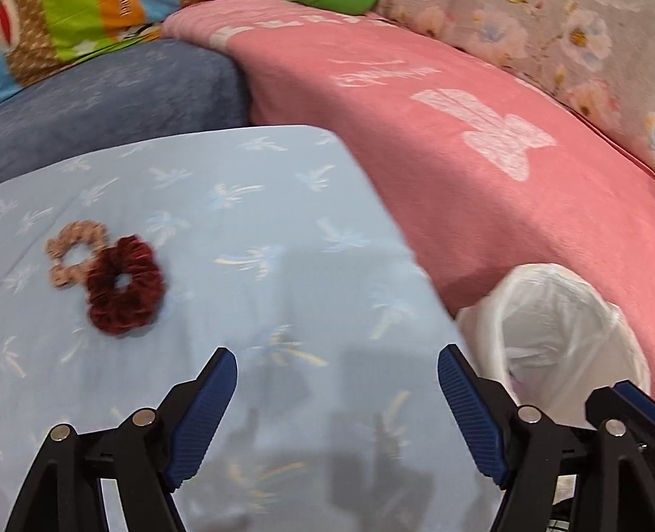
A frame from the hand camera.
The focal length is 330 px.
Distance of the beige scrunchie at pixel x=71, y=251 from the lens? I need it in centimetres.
24.4 cm

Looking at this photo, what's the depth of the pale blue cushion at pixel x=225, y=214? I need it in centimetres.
30.0 cm

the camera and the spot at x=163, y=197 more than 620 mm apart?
nope

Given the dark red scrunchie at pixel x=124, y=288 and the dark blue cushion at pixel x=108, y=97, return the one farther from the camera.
the dark blue cushion

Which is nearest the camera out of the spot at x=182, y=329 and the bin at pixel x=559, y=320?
the spot at x=182, y=329

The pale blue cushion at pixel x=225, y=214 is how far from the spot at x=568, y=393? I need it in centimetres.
48.8 cm

